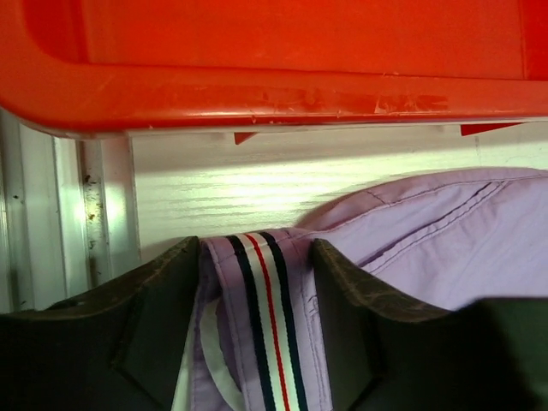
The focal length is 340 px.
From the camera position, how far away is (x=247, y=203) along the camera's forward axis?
0.529 ft

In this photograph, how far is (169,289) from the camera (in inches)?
4.18

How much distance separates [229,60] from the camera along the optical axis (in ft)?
0.508

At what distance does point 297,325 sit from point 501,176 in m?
0.172

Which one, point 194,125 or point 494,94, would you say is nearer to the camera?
point 194,125

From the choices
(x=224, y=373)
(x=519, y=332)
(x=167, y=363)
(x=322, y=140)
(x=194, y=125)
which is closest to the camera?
(x=519, y=332)

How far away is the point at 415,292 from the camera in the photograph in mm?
182

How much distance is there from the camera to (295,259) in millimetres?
138

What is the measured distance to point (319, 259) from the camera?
0.129m

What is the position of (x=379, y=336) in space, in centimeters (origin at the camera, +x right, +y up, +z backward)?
(2.0, -2.3, -6.1)

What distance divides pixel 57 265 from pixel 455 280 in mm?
205

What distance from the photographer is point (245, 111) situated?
0.080 m

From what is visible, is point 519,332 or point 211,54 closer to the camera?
point 519,332

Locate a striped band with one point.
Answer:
(266, 325)

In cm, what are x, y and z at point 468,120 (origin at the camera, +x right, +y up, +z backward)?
(6.6, 2.9, -11.0)

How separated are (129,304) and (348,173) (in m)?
0.136

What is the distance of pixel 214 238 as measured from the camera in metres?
0.132

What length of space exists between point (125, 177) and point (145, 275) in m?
0.061
